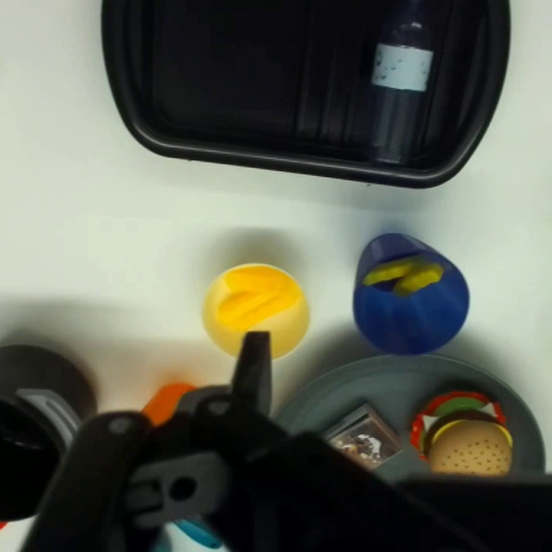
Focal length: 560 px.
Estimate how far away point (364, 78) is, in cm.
38.5
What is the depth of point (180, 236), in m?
0.431
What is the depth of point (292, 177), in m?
0.415
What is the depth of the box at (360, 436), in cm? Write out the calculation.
Physical span ≈ 5.2 cm
Edge pixels: (344, 417), (382, 462)
Span in the image = √((382 - 344)² + (462 - 417)²) = 59 px
Depth = focal length · physical span / span in the image = 560 · 5.2 / 59 = 49.4 cm
